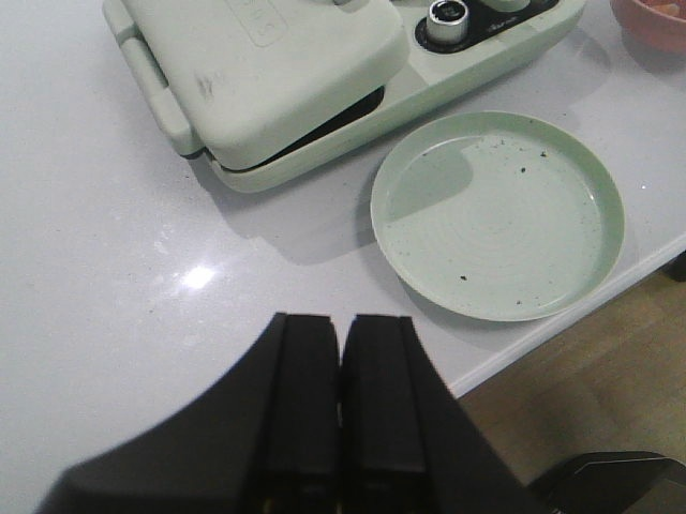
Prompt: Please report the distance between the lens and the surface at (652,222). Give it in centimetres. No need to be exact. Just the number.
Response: 39

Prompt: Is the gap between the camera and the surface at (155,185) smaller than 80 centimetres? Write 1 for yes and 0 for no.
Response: 1

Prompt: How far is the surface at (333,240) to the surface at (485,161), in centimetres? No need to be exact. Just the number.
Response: 14

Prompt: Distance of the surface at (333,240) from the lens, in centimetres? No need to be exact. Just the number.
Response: 41

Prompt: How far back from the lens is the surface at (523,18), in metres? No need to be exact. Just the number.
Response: 0.43

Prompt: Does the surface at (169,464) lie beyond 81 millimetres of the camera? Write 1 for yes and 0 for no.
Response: 0

